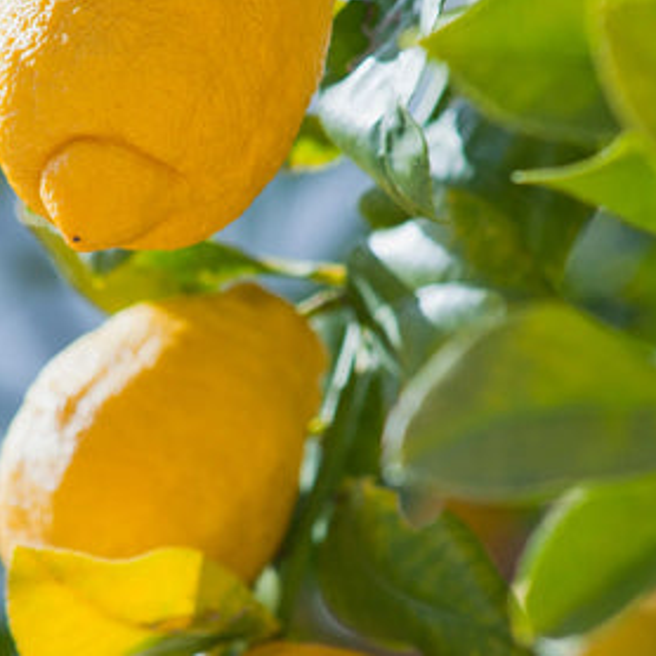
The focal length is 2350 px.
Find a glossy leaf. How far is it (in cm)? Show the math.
Position in the image: (164, 270)
Endpoints: (53, 263), (340, 277)
Size in pixels = √((340 - 53)² + (277 - 263)²) = 287 px
True size ≈ 6.8 cm
Distance from the camera = focal length · true size / size in pixels = 2350 · 6.8 / 287 = 55.7 cm
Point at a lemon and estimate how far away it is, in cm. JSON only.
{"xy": [156, 34], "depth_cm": 41.9}
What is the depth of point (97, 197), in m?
0.42
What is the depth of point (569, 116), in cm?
36.0
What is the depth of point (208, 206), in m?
0.44
